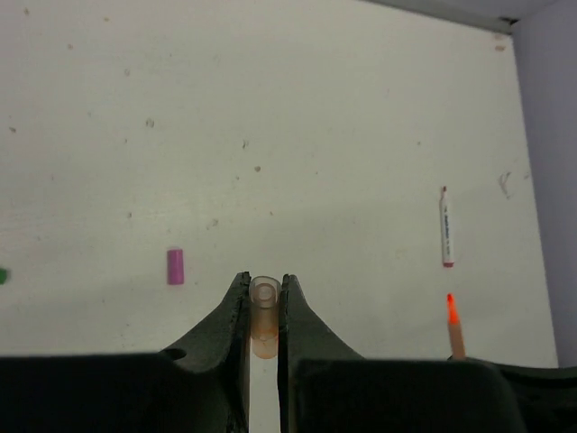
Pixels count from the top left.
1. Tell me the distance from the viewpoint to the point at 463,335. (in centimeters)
50.2 cm.
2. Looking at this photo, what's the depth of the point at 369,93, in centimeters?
43.9 cm.
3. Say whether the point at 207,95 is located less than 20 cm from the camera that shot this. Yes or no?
No.
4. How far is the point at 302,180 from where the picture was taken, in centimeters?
38.2 cm.
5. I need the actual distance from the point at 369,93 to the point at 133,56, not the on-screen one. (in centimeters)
27.0 cm.
